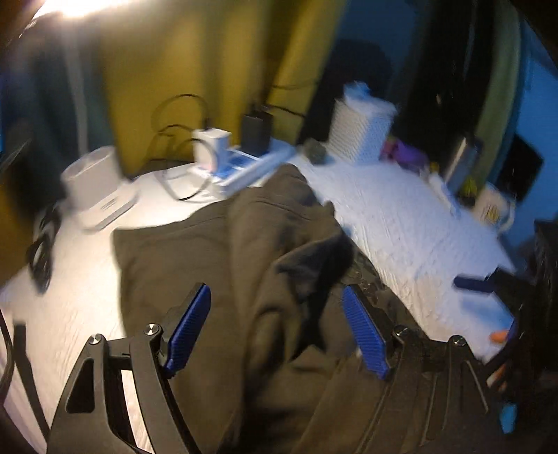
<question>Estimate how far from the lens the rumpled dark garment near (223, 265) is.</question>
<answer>The rumpled dark garment near (223, 265) sits about 199mm away.</answer>
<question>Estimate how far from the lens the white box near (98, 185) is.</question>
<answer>The white box near (98, 185) sits about 218mm away.</answer>
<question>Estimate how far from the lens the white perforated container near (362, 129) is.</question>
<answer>The white perforated container near (362, 129) sits about 346mm away.</answer>
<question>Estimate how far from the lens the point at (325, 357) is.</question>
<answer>The point at (325, 357) sits about 145mm away.</answer>
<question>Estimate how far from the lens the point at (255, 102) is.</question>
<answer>The point at (255, 102) sits about 281mm away.</answer>
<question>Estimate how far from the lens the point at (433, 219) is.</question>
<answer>The point at (433, 219) sits about 319mm away.</answer>
